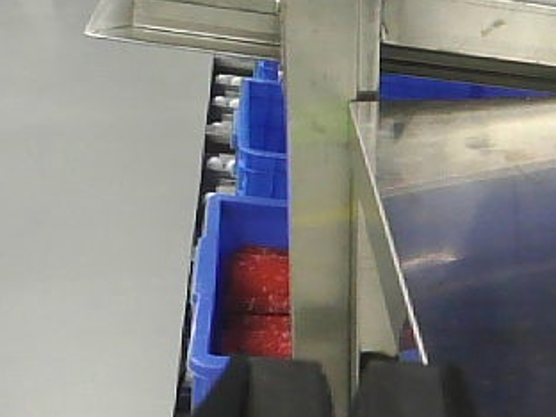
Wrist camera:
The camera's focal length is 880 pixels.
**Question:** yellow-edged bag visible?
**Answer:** no

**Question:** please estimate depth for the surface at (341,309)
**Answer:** approx. 61.2 cm

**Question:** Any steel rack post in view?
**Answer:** yes

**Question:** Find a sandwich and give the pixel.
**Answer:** not in frame

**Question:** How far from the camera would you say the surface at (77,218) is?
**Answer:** approx. 189.5 cm

